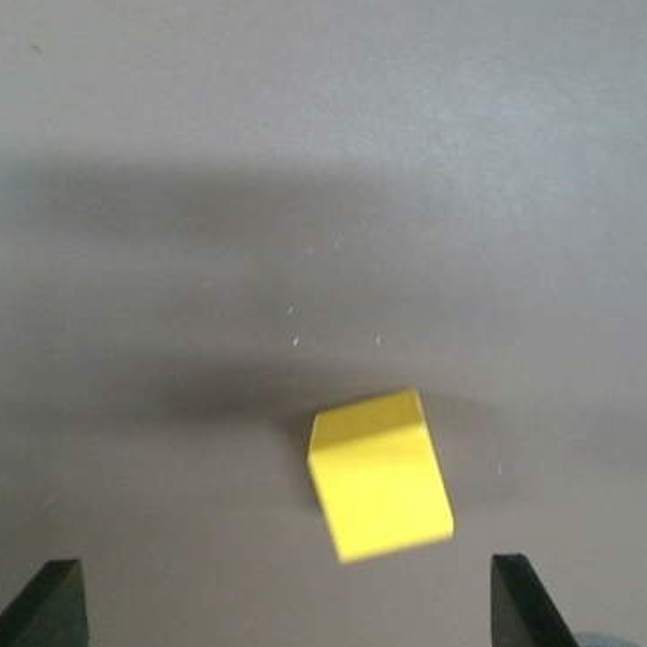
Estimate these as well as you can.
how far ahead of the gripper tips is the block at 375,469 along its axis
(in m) 0.11 m in the pointing direction.
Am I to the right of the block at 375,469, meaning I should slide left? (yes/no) no
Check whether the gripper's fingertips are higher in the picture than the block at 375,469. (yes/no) No.
